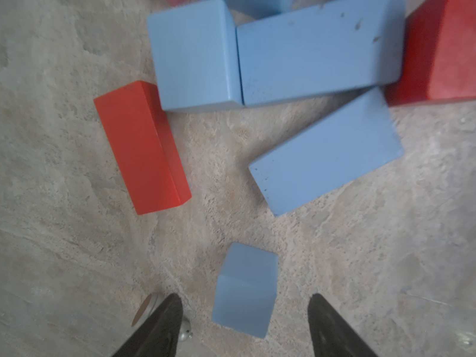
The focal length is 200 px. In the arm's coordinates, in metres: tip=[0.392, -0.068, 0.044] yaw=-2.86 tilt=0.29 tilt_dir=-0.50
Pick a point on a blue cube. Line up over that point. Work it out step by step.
Blue cube: pixel (247, 284)
Spot straight below the gripper: (246, 298)
Offset right in the picture ≈ 0.000 m
Offset up in the picture ≈ 0.007 m
Picture right, in the arm's axes = (cos(yaw), sin(yaw)) = (cos(-2.86), sin(-2.86)) = (-0.961, -0.278)
Picture up, in the arm's axes = (-sin(yaw), cos(yaw)) = (0.278, -0.961)
Move = offset right * picture right + offset up * picture up = 0.000 * (-0.961, -0.278) + 0.007 * (0.278, -0.961) = (0.002, -0.007) m
Target = tip + move = (0.392, -0.068) + (0.002, -0.007) = (0.394, -0.075) m
Distance to move = sqrt(0.002^2 + (-0.007)^2) = 0.007 m
Already lined up (within 0.02 m)? 0.007 < 0.02, so yes
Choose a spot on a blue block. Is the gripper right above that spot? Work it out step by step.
Blue block: pixel (352, 142)
Spot straight below the gripper: (246, 298)
Offset right in the picture ≈ 0.042 m
Offset up in the picture ≈ 0.069 m
Picture right, in the arm's axes = (cos(yaw), sin(yaw)) = (cos(-2.86), sin(-2.86)) = (-0.961, -0.278)
Picture up, in the arm's axes = (-sin(yaw), cos(yaw)) = (0.278, -0.961)
Move = offset right * picture right + offset up * picture up = 0.042 * (-0.961, -0.278) + 0.069 * (0.278, -0.961) = (-0.021, -0.078) m
Target = tip + move = (0.392, -0.068) + (-0.021, -0.078) = (0.371, -0.146) m
Distance to move = sqrt((-0.021)^2 + (-0.078)^2) = 0.081 m
Lined up (within 0.02 m)? 0.081 >= 0.02, so no
